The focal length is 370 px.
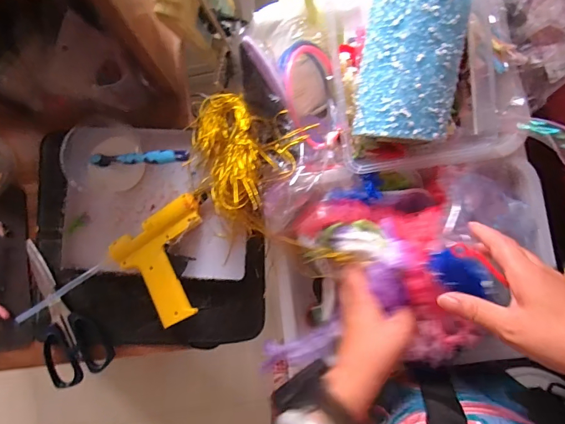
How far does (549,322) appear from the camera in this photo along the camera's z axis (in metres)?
0.283

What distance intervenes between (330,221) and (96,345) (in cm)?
32.8

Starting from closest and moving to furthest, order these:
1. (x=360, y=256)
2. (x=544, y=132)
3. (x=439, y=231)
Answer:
(x=439, y=231) < (x=360, y=256) < (x=544, y=132)

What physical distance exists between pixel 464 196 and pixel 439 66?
0.444 feet

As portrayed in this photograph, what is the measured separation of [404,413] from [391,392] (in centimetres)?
5.2

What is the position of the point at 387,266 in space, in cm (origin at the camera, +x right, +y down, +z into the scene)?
(10.4, 5.4, 38.1)

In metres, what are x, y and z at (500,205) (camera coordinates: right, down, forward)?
(0.233, -0.007, 0.418)

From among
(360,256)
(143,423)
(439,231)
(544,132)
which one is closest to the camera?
(439,231)

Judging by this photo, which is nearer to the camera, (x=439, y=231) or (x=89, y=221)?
(x=439, y=231)

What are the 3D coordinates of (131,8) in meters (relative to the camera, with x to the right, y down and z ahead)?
(-0.150, -0.202, 0.357)

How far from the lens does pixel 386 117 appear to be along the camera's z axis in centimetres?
38.8

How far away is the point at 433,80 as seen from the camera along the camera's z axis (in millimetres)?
379

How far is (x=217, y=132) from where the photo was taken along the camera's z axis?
1.467ft

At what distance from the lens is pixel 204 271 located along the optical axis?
456 millimetres

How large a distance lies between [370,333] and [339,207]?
14.0 cm

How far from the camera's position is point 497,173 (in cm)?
46.1

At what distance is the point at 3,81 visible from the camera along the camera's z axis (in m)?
0.415

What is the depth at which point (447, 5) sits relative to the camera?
1.200ft

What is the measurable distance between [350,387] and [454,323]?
129 millimetres

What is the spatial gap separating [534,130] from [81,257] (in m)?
0.576

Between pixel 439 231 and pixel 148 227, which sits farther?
pixel 148 227

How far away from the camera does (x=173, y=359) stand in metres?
1.156

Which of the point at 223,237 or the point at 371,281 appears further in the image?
the point at 223,237
